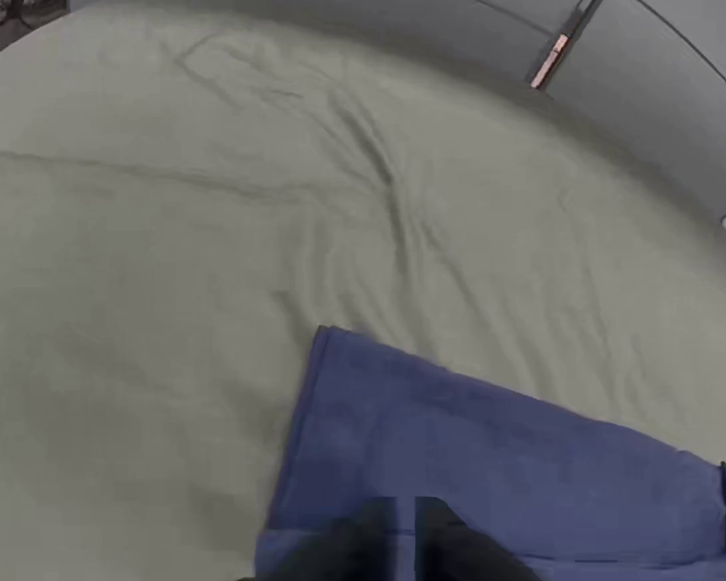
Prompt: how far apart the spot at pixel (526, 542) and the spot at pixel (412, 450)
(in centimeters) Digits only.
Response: 9.9

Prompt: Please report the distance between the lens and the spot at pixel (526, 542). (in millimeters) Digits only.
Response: 187

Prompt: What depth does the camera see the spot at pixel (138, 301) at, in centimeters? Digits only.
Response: 23.0

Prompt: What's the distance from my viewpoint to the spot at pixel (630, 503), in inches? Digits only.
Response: 8.5

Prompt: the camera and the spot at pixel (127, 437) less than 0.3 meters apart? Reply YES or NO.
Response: YES

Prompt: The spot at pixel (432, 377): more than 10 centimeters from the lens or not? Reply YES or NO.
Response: YES

